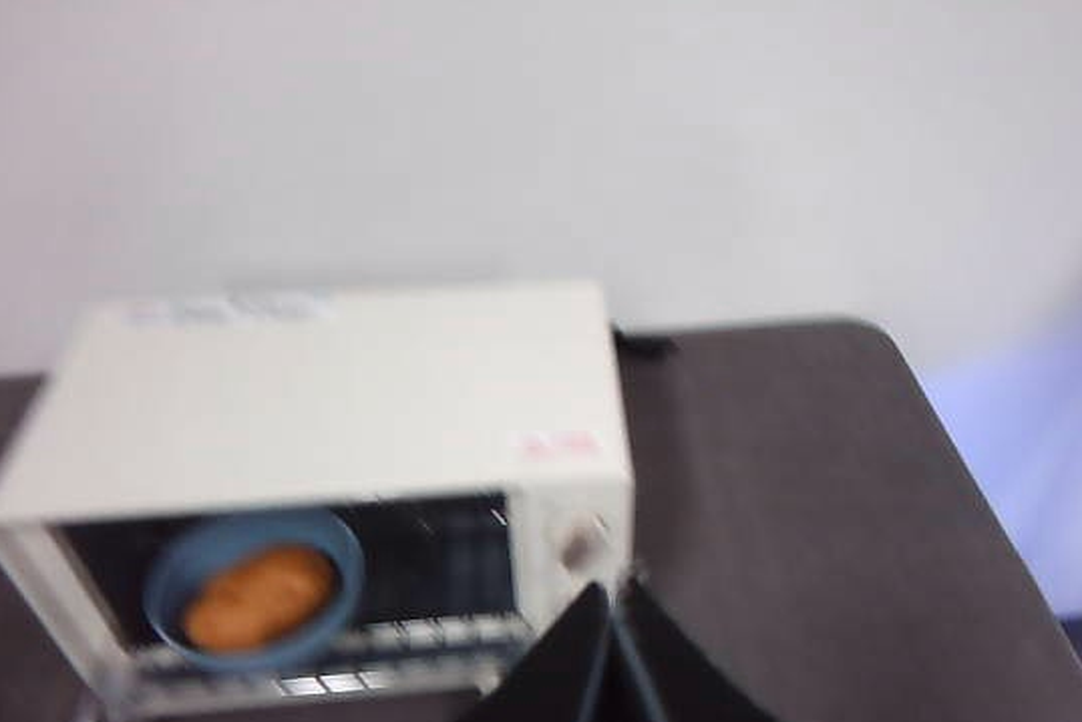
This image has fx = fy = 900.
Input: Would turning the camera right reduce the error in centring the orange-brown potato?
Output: no
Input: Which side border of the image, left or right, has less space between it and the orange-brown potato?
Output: left
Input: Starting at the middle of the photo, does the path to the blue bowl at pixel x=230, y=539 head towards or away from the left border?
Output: towards
